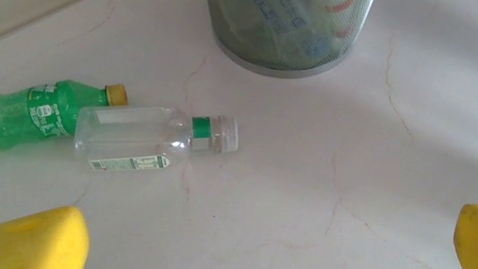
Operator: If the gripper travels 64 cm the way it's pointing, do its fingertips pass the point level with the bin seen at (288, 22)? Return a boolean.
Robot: true
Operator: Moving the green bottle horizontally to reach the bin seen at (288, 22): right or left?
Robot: right
